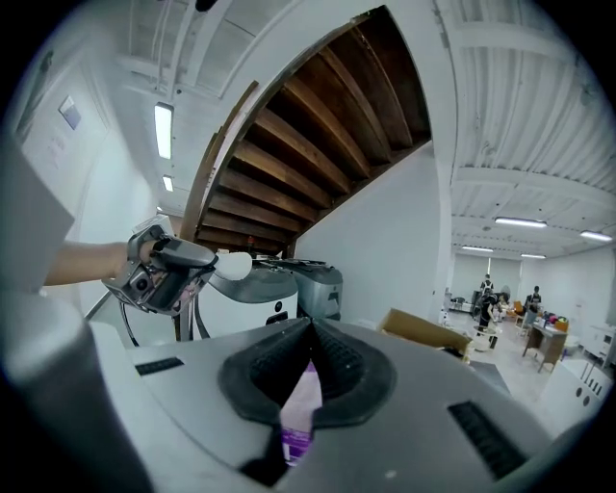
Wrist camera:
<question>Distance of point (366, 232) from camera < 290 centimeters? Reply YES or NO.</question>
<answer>YES</answer>
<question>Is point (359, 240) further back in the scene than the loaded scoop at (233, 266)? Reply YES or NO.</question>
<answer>YES</answer>
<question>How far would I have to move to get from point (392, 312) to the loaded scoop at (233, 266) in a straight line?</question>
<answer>95.5 centimeters</answer>
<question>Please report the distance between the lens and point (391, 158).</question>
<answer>124.0 centimeters</answer>
